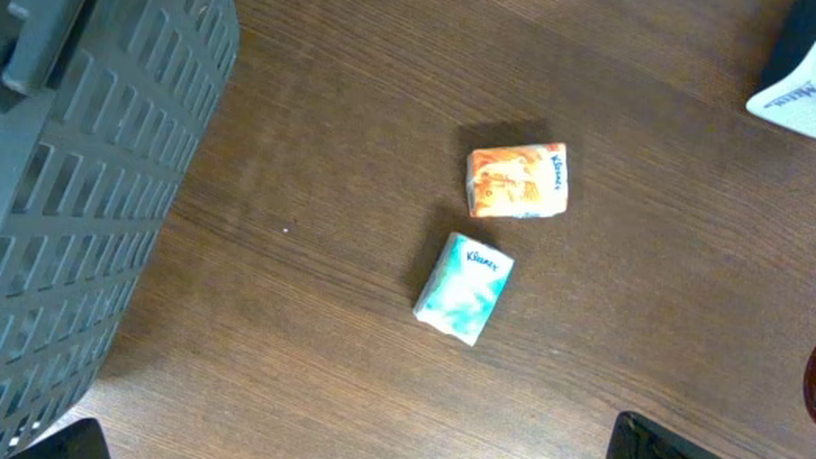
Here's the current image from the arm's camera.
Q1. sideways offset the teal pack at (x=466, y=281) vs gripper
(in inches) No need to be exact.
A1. 3 inches right

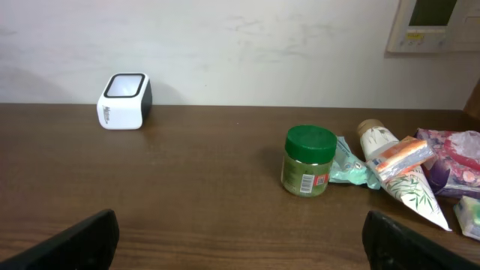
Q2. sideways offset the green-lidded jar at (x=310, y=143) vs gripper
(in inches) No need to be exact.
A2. 4 inches right

